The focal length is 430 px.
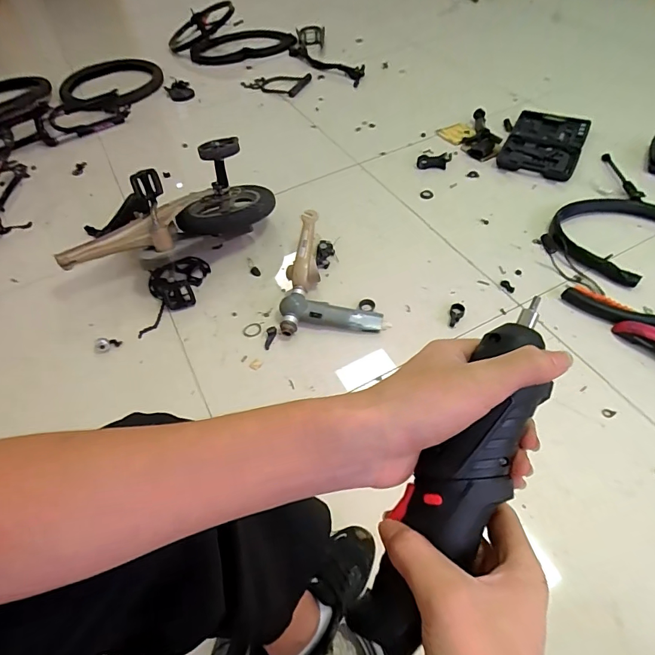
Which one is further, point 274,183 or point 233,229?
point 274,183

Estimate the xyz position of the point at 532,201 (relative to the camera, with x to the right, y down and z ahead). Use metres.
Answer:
(0.637, -0.392, 1.338)

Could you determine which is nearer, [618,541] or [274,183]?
[618,541]

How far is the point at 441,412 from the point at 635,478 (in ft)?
2.718

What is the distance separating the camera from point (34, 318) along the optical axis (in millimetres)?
1176

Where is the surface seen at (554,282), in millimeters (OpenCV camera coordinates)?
(595, -118, 1132)

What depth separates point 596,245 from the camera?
1.177m

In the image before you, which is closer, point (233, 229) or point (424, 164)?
point (233, 229)

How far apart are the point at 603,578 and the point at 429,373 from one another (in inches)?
29.28

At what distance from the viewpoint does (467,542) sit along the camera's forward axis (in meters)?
0.236

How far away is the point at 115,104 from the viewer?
1878 mm

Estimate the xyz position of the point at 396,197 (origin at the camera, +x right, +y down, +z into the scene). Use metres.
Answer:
(0.228, -0.430, 1.426)

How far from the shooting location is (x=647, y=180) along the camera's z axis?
1.351 m

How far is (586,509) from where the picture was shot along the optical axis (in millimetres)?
783

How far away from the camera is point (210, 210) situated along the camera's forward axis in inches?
50.62

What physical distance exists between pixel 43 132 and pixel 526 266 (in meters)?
1.829

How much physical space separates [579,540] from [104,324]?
3.857ft

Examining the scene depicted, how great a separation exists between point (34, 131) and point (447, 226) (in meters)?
1.627

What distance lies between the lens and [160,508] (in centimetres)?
21.8

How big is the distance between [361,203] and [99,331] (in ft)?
2.945

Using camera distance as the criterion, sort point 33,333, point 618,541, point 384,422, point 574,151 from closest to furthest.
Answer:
point 384,422 → point 618,541 → point 33,333 → point 574,151

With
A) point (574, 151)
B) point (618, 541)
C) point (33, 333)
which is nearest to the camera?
point (618, 541)

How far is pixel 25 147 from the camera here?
1.653m
